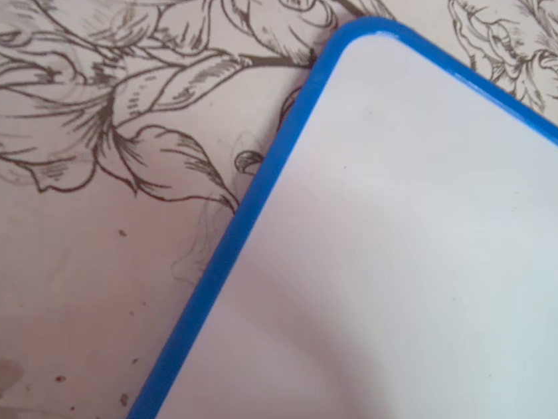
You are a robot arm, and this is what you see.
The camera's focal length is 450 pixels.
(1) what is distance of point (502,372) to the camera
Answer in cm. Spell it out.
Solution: thirteen centimetres
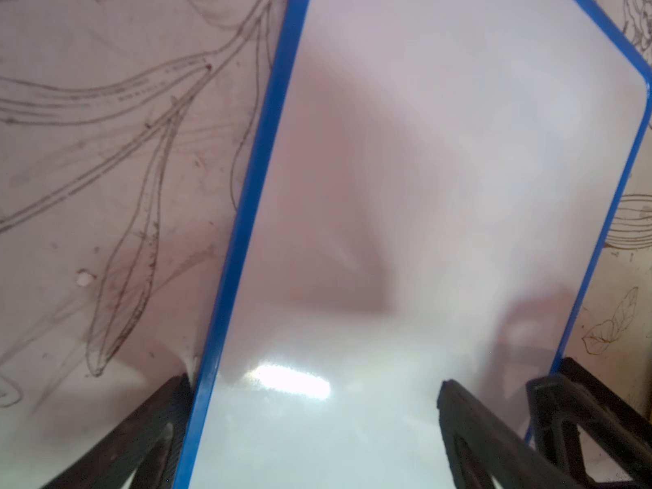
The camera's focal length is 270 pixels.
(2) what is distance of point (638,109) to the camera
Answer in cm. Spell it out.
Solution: sixteen centimetres
